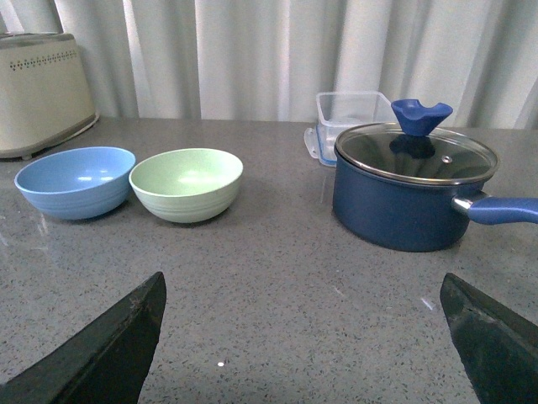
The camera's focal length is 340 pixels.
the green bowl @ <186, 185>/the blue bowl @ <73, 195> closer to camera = the blue bowl
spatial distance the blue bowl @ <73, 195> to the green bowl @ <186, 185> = 14cm
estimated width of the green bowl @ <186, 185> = 13cm
